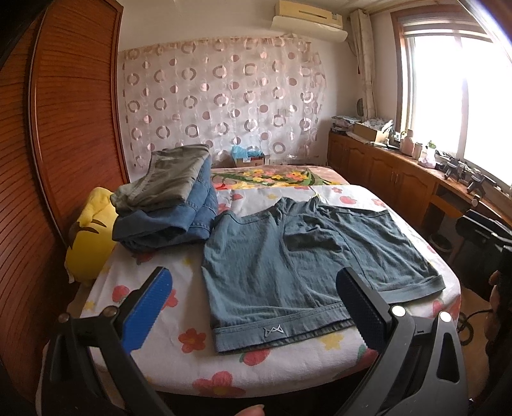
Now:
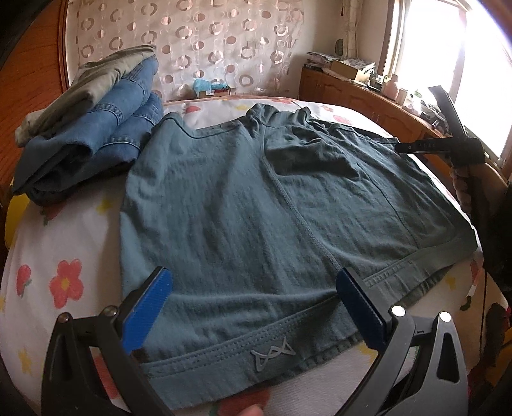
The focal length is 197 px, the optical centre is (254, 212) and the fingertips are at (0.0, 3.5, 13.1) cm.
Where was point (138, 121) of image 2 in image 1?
[205, 211]
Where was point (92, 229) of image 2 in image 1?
[182, 273]
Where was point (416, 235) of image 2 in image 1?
[376, 284]
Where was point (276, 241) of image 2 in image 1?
[282, 285]
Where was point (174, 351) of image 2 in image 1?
[232, 323]
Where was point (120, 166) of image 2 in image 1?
[198, 240]
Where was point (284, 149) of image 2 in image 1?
[294, 235]
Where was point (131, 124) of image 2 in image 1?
[202, 213]
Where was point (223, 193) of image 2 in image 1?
[258, 261]
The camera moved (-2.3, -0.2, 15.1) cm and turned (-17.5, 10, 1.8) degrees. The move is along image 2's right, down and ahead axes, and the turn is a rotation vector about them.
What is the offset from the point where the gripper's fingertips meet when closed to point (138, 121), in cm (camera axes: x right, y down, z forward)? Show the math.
In image 1: (205, 211)
Lens distortion: too large to triangulate
Depth ≈ 18.3 cm
Right of the camera ≈ -13.6 cm
Down from the camera ≈ -10.7 cm
Offset = (right, down, depth) - fingertips = (-13.6, -10.7, 18.3) - (0.0, 3.5, 13.1) = (-13.6, -14.2, 5.2) cm
Between the fingers? no
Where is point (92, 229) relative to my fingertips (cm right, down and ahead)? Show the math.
In image 1: (182, 273)
Lens distortion: too large to triangulate
Depth ≈ 12.7 cm
Right of the camera ≈ -14.1 cm
Down from the camera ≈ 1.4 cm
Offset = (right, down, depth) - fingertips = (-14.1, 1.4, 12.7) - (0.0, 3.5, 13.1) = (-14.1, -2.1, -0.4) cm
Between the fingers? no
